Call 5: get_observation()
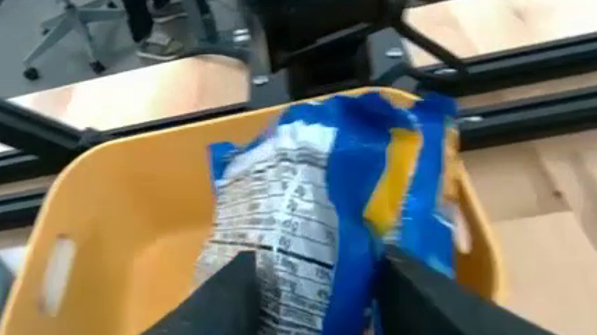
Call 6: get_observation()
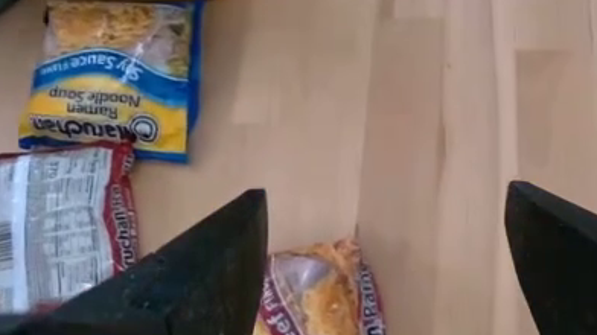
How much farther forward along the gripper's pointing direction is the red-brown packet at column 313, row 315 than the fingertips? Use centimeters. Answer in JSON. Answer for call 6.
{"result_cm": 11.5}

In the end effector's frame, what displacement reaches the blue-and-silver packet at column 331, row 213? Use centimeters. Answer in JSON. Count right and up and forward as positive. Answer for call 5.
{"right_cm": 0.3, "up_cm": 1.9, "forward_cm": -0.6}

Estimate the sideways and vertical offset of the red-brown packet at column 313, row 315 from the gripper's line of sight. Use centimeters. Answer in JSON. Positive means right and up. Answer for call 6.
{"right_cm": -2.2, "up_cm": -12.7}

